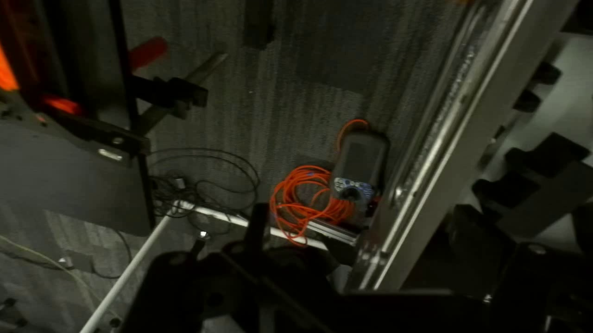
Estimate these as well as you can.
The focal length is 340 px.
Tell me which of point <92, 177> and the floor at <287, 92> sits nearer to the lens.
point <92, 177>
